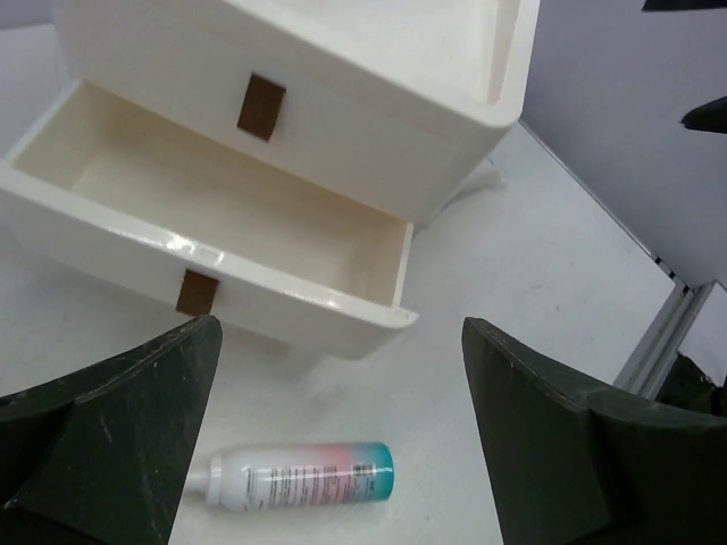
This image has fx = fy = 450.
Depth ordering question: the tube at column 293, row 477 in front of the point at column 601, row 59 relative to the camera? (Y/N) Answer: Y
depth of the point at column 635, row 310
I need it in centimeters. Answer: 59.8 centimeters
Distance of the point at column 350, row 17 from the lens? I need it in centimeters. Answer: 25.7 centimeters
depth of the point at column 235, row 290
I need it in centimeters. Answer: 27.1 centimeters
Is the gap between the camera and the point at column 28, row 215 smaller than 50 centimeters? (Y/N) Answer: Y
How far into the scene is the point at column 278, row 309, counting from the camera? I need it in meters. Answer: 0.283 meters
